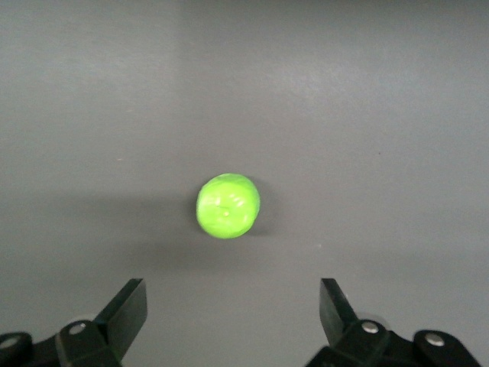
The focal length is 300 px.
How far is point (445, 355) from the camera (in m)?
0.089
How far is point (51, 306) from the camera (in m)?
0.421
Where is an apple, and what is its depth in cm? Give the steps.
Location: (228, 205)
Edge pixels: (228, 173), (228, 238)
Apparent size = 238 - 173 = 65 px
Actual size ≈ 7.5 cm
Distance from the camera = focal length · actual size / apparent size = 300 · 7.5 / 65 = 34.6 cm
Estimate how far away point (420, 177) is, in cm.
38.4
